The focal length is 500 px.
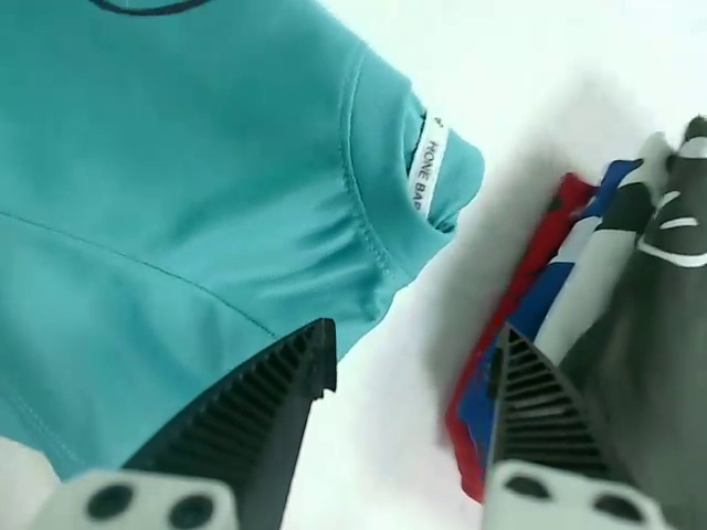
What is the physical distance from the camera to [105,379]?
0.184m

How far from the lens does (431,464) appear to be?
8.37 inches

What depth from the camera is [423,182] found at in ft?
0.646

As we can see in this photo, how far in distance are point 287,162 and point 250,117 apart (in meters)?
0.022

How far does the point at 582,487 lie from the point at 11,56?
209 millimetres

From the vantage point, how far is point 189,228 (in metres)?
0.183

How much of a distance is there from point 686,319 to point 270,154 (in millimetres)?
152

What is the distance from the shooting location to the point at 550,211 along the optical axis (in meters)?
0.211

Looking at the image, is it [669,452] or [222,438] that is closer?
[222,438]

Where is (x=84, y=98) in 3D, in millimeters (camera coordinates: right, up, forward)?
(-98, 59, 176)

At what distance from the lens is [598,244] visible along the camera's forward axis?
0.592ft

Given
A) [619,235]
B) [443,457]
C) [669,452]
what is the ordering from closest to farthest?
1. [669,452]
2. [619,235]
3. [443,457]

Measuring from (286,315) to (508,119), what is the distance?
4.83 inches

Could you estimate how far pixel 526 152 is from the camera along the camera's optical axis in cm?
21.2

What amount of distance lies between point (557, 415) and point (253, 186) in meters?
0.135

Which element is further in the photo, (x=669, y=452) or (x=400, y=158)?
(x=400, y=158)

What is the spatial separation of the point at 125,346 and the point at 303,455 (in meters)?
0.081

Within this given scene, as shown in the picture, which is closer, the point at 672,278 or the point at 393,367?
the point at 672,278

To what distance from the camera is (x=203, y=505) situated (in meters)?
0.072

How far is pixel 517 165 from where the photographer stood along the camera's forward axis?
0.212 meters

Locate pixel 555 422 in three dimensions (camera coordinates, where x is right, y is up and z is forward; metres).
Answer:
(0.035, -0.029, 0.091)

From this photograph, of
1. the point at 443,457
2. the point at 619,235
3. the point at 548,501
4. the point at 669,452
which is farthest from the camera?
the point at 443,457

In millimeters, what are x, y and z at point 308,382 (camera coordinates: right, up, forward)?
(-13, -27, 115)
